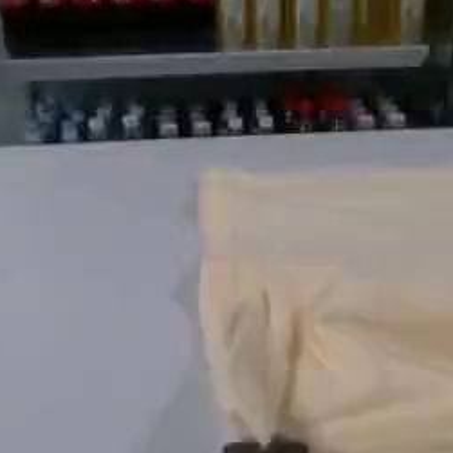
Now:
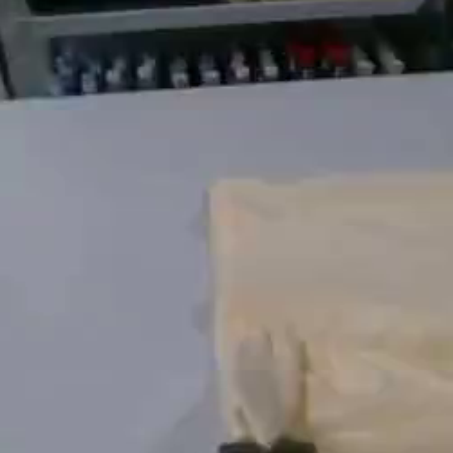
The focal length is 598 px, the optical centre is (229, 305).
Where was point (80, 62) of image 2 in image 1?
[60, 109]
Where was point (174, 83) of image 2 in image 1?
[162, 133]
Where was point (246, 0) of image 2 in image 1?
[242, 50]
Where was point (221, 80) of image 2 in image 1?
[212, 131]
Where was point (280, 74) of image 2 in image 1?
[276, 126]
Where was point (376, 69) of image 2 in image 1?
[377, 123]
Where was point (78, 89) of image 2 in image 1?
[57, 136]
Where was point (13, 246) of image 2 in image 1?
out of view
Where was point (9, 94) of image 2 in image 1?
out of view
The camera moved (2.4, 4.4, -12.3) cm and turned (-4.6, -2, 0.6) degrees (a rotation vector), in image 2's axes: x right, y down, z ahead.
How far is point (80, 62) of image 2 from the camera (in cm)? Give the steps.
Same point in image 1: (60, 109)
Lens distortion: small
Without the rotation = (60, 109) rotated by (4.6, 2, -0.6) degrees = (75, 58)
Shift in x = 75 − 80 = -5 px, too small to triangulate
Depth ≈ 152.0 cm
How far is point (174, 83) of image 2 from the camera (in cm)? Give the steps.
Same point in image 1: (162, 133)
Lens distortion: small
Without the rotation = (162, 133) rotated by (4.6, 2, -0.6) degrees = (179, 81)
Shift in x = 179 − 174 = 5 px, too small to triangulate
Depth ≈ 138.7 cm
